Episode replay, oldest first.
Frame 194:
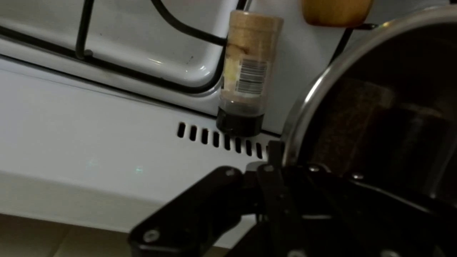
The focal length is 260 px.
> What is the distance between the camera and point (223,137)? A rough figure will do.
245 mm
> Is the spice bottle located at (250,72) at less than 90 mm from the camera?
no
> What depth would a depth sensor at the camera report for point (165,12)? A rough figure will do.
202 mm
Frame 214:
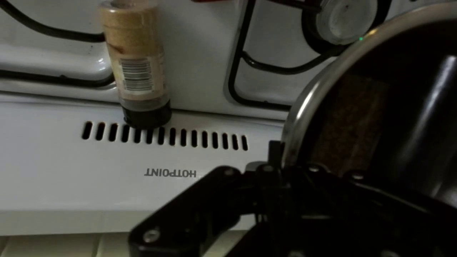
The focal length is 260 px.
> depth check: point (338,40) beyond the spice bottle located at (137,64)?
yes
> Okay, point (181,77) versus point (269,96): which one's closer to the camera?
point (181,77)
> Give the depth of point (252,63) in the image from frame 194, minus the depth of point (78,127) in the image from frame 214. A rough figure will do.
-32 mm
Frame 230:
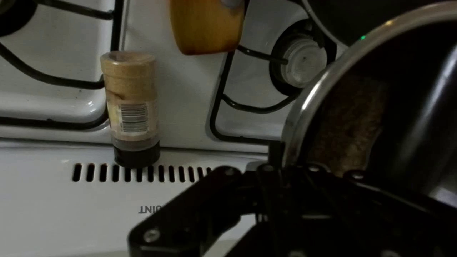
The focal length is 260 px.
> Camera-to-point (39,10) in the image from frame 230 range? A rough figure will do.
221 mm
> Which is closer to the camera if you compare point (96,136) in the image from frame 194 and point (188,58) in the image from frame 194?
point (96,136) in the image from frame 194
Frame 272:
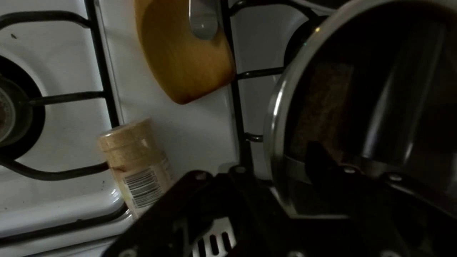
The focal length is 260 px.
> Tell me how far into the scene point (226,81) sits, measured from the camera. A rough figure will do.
231 mm
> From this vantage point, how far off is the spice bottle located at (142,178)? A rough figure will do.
196 mm
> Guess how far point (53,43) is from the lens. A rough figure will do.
230 mm
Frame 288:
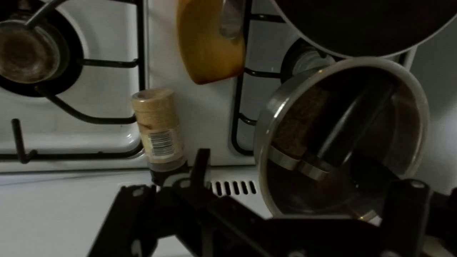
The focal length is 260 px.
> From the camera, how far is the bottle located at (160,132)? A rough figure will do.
266 mm
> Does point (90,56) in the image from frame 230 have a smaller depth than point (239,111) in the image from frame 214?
yes
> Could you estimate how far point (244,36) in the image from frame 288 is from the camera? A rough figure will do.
298 mm
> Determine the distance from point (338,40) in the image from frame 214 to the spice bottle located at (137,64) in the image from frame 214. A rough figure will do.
214 mm
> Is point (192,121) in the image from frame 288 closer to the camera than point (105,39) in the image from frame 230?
no
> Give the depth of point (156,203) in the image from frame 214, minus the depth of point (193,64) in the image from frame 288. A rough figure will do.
-64 mm
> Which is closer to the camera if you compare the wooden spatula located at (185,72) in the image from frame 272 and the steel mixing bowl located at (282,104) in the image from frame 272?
the steel mixing bowl
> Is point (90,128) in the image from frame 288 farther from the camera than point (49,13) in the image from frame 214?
yes
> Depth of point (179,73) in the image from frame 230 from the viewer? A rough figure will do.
266 mm
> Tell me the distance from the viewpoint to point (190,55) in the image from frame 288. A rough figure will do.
273 mm
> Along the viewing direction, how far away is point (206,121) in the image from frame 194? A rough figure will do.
256 mm
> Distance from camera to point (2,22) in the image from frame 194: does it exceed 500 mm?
no
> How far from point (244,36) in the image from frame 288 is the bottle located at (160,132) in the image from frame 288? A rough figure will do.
143 mm
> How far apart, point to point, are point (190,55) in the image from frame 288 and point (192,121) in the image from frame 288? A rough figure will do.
82 mm
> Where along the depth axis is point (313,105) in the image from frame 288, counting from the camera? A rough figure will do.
267 mm
